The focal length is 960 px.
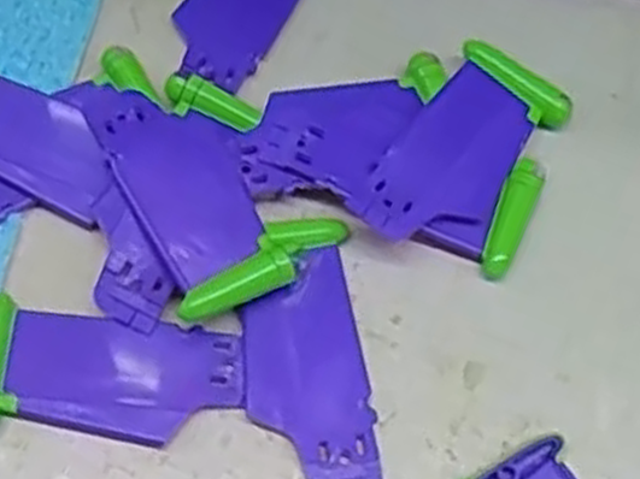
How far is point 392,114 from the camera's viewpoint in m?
0.334

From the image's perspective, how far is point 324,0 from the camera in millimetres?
367

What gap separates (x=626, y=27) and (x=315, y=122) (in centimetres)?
13.2

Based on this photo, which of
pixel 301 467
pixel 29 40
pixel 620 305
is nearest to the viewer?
pixel 301 467

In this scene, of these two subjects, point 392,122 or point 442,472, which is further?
point 392,122

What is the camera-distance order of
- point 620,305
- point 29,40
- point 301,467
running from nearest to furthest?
point 301,467
point 620,305
point 29,40

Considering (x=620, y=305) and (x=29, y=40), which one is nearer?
(x=620, y=305)

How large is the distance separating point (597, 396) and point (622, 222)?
0.065 metres

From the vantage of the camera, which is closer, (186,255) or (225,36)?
(186,255)

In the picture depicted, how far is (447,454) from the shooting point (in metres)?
0.298

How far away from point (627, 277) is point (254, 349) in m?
0.127

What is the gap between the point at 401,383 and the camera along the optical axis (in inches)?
12.05

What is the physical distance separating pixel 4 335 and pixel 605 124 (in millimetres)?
221

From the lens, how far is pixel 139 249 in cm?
30.7

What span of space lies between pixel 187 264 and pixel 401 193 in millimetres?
74

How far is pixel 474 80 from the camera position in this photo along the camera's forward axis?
1.127ft

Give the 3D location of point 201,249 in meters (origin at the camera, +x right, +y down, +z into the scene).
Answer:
(-0.038, 0.003, 0.311)

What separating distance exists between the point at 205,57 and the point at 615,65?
0.152m

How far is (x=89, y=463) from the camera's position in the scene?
289 millimetres

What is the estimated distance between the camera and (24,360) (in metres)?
0.294

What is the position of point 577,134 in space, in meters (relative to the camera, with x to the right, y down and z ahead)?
(0.092, -0.038, 0.350)

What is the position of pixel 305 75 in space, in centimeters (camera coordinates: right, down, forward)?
(-0.5, -6.1, 35.9)

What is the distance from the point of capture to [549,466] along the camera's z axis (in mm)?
294
